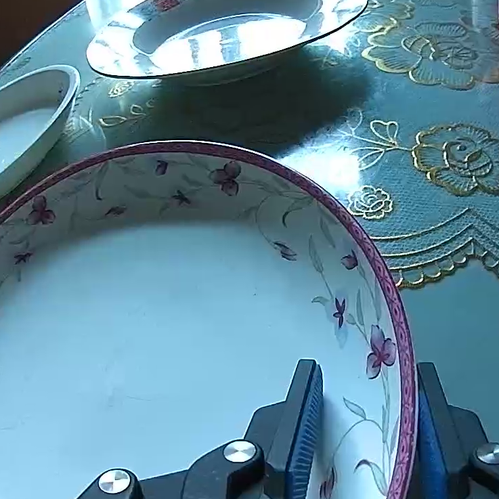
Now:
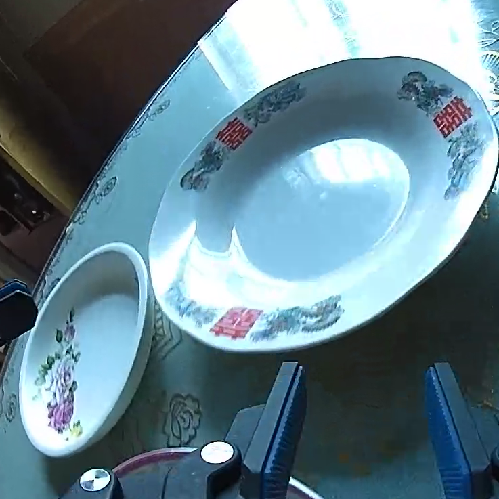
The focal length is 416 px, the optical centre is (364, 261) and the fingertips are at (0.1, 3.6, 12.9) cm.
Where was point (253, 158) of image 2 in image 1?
[177, 20]
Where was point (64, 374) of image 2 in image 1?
out of view
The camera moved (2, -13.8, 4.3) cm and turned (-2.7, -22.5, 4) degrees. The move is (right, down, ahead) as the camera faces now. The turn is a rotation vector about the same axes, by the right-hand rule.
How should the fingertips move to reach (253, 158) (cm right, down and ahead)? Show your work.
Same point in image 1: (177, 20)
Lens distortion: too large to triangulate
Estimated depth: about 26.3 cm
Right of the camera: about -7.3 cm
Down from the camera: about -6.9 cm
Offset = (right, down, depth) - fingertips = (-7.3, -6.9, 26.3) - (0.1, 3.6, 12.9) = (-7.4, -10.5, 13.4) cm
Between the fingers? no
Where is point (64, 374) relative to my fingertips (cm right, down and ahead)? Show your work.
Same point in image 1: out of view, so can't triangulate
Estimated depth: about 24.1 cm
Right of the camera: about -22.2 cm
Down from the camera: about 8.3 cm
Offset = (right, down, depth) - fingertips = (-22.2, 8.3, 24.1) - (0.1, 3.6, 12.9) = (-22.3, 4.7, 11.2) cm
Between the fingers? no
